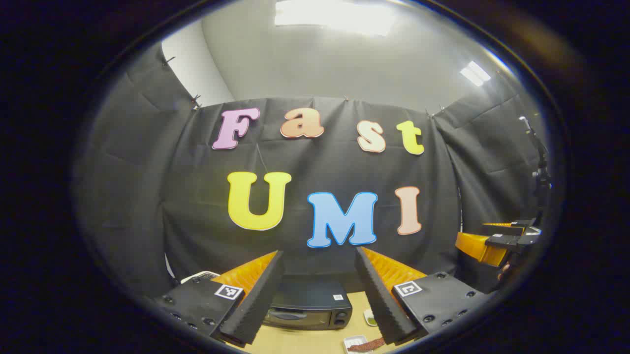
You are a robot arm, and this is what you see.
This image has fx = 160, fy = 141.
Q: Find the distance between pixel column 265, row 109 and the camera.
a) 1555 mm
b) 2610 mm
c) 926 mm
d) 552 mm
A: c
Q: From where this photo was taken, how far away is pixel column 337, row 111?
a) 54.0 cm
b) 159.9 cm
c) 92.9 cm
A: c
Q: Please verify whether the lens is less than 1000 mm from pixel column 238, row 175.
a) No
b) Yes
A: b
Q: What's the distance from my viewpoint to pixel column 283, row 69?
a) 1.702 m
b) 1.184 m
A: a
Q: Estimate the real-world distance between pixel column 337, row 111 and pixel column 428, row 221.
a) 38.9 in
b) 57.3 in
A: a
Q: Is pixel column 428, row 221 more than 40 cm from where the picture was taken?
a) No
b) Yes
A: b
